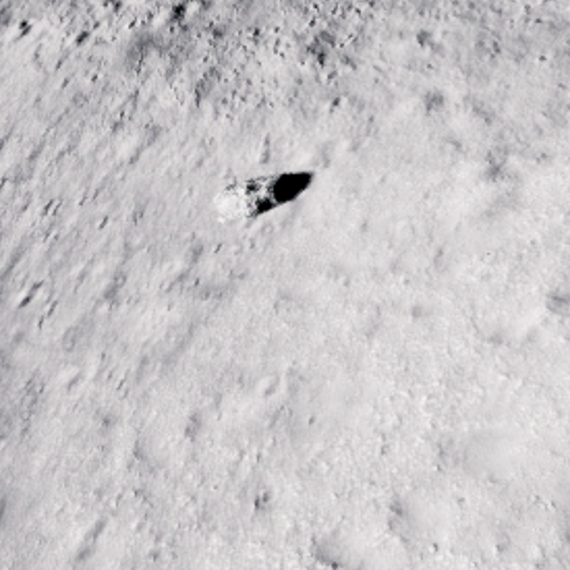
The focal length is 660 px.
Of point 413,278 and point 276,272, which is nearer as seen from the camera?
point 413,278

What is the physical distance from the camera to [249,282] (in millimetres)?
13836

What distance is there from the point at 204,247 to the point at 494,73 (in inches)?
292

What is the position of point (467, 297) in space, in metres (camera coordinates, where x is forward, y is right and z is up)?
(11.17, 2.87, -0.28)

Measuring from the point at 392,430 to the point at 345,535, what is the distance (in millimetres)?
1793

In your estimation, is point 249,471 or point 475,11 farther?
point 475,11

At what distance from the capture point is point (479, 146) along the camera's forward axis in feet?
47.2

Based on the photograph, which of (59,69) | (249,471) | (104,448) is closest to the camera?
(249,471)

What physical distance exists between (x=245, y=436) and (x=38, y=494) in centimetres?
411

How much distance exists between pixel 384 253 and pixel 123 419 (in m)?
5.80

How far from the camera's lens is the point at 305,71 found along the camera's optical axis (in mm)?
19792

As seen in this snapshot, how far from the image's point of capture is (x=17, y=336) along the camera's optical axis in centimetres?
1556

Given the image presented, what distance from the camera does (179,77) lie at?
22.6 metres

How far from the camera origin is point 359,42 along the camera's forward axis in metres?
19.9

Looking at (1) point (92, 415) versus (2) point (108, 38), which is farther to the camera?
(2) point (108, 38)

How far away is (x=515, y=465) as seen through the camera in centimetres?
836

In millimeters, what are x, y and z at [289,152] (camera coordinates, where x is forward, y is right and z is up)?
(17169, 6, 3134)

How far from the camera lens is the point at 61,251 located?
1772cm

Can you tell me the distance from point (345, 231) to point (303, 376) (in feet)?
12.7

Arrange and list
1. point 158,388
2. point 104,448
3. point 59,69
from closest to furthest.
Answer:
point 104,448 < point 158,388 < point 59,69

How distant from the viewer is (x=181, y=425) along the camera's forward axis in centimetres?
1123

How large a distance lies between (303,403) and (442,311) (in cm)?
268

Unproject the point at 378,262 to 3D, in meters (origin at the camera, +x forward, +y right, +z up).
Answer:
(12.85, 1.67, 0.33)
